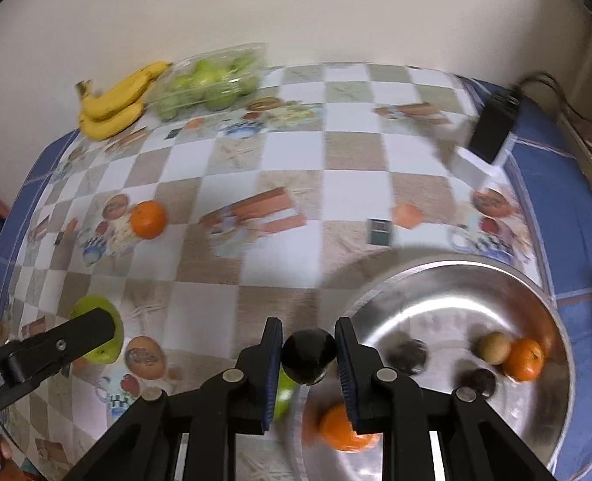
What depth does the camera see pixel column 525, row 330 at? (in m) 0.152 m from the camera.
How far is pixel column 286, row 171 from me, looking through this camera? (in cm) Looks like 26.8 cm.
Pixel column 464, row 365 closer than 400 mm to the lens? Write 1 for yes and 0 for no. 1
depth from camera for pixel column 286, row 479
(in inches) I'd estimate 5.5 in.
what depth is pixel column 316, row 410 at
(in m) Close to 0.148 m.
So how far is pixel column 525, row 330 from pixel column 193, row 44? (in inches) That's roughly 23.6 in.
